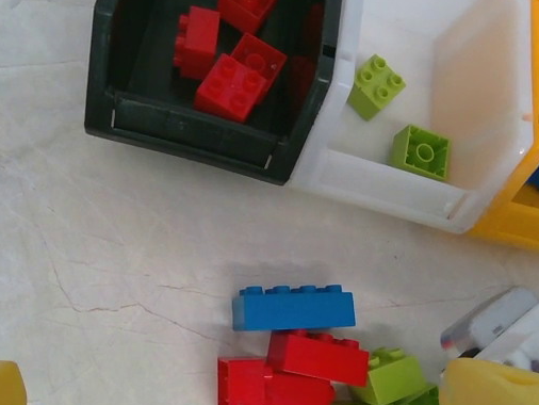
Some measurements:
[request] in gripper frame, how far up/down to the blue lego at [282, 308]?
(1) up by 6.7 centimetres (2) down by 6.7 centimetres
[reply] 2
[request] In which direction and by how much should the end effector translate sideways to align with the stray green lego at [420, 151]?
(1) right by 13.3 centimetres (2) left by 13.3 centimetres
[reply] 1
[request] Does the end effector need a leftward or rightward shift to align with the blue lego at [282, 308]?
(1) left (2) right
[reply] 2
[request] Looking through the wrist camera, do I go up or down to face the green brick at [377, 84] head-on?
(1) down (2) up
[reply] 2
